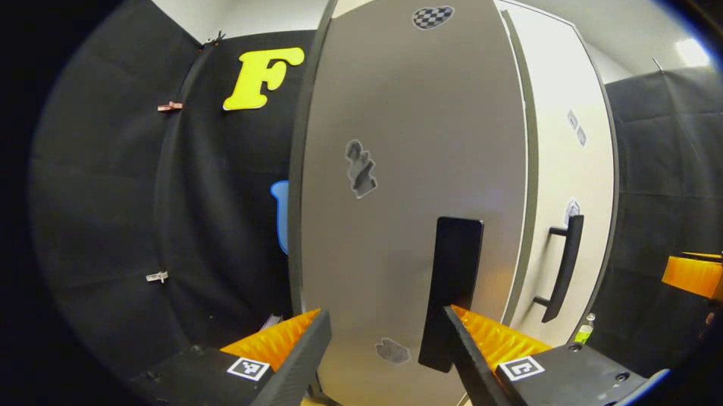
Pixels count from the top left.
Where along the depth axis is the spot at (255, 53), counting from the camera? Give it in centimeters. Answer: The spot at (255, 53) sits about 76.2 centimeters away.
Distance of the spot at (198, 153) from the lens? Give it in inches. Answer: It's roughly 29.5 inches from the lens.
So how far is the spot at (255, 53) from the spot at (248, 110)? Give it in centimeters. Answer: Looks like 32.4 centimeters.
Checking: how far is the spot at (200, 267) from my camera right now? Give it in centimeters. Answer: About 75.9 centimeters from the camera.
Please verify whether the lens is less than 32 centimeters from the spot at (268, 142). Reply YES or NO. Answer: NO.
